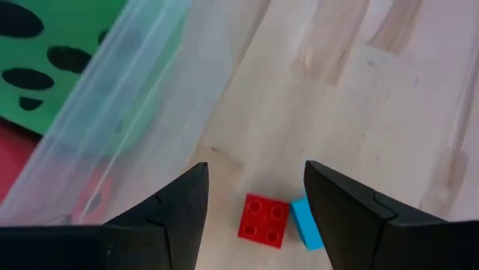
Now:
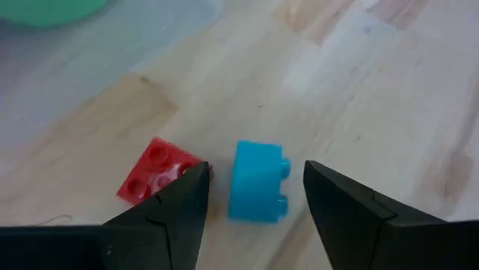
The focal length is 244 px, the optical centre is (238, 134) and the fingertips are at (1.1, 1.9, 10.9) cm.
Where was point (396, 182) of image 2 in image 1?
[411, 188]
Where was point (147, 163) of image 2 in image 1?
[251, 214]
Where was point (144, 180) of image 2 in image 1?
[253, 225]
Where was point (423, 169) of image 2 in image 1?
[430, 171]
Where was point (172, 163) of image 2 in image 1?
[266, 210]
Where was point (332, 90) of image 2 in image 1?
[353, 123]
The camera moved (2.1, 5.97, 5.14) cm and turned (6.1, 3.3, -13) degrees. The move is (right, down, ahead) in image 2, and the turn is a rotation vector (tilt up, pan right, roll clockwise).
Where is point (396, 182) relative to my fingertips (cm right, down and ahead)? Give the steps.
Match in image 1: (411, 188)
Lens distortion: small
Corrected for the turn = (411, 188) rotated by (-6.1, -3.3, 13) degrees = (378, 250)
Disparity in y = 250 − 182 = 68 px
Pixels from centre = 250 − 134 = 116 px
Depth = (focal length × move down − pixels from centre × move ahead) / disparity = (244 × 5.97 − 116 × 5.14) / 68 = (1456.68 − 596.24) / 68 = 860.44 / 68 = 12.7 cm
Right of the camera = (x − centre x) × depth / focal length = (396 − 238) × 12.7 / 244 = 8.2 cm
Down from the camera = (y − centre y) × depth / focal length = (182 − 134) × 12.7 / 244 = 2.5 cm
From the fingertips = (right, down, depth) − fingertips = (8.2, 2.5, 12.7) − (1.1, 1.9, 10.9) = (7.1, 0.6, 1.8) cm
Between the fingers? no
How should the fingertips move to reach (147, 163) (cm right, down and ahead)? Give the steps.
Match in image 1: (251, 214)
Lens distortion: small
Corrected for the turn = (251, 214) rotated by (-6.1, -3.3, 13) degrees = (215, 243)
Disparity in y = 243 − 163 = 80 px
Pixels from centre = 243 − 134 = 109 px
Depth = (focal length × move down − pixels from centre × move ahead) / disparity = (244 × 5.97 − 109 × 5.14) / 80 = (1456.68 − 560.26) / 80 = 896.42 / 80 = 11.2 cm
Right of the camera = (x − centre x) × depth / focal length = (147 − 238) × 11.2 / 244 = -4.2 cm
Down from the camera = (y − centre y) × depth / focal length = (163 − 134) × 11.2 / 244 = 1.3 cm
From the fingertips = (right, down, depth) − fingertips = (-4.2, 1.3, 11.2) − (1.1, 1.9, 10.9) = (-5.3, -0.6, 0.3) cm
Between the fingers? no
